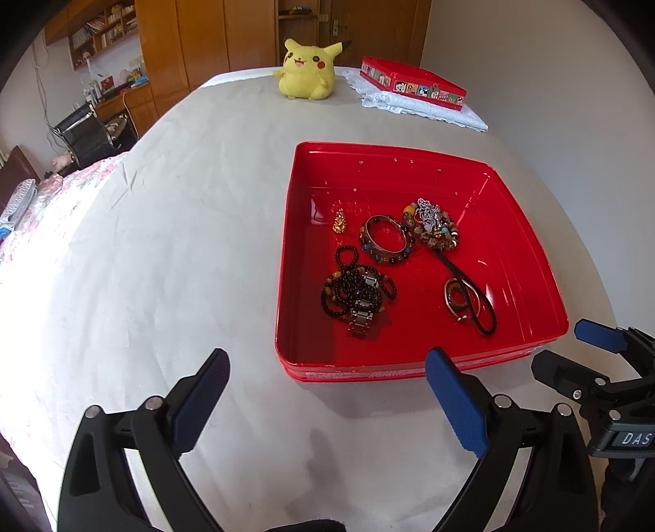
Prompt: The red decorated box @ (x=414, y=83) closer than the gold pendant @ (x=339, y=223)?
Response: No

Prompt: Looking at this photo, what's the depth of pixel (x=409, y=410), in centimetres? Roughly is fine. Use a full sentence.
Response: Looking through the camera, pixel (x=409, y=410) is about 17 cm away.

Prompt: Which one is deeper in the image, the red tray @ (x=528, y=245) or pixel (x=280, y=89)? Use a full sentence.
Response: Looking at pixel (x=280, y=89) and the red tray @ (x=528, y=245), the one further back is pixel (x=280, y=89).

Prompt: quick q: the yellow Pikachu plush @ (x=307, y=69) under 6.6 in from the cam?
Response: No

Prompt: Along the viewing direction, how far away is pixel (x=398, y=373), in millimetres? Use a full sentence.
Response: Pixel (x=398, y=373) has a depth from the camera of 165 mm.

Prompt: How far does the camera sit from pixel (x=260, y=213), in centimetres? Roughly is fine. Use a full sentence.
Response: The depth of pixel (x=260, y=213) is 27 cm.

